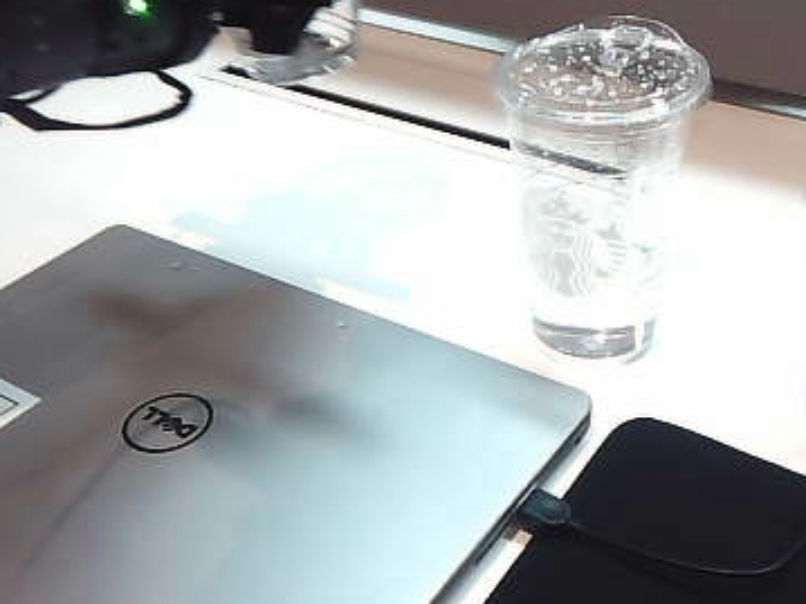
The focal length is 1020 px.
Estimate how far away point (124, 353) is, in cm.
50.6
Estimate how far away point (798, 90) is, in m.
0.716
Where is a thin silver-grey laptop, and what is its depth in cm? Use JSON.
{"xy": [196, 481], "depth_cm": 43.5}
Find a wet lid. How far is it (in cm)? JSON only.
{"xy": [609, 70], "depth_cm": 44.9}
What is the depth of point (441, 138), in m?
0.726
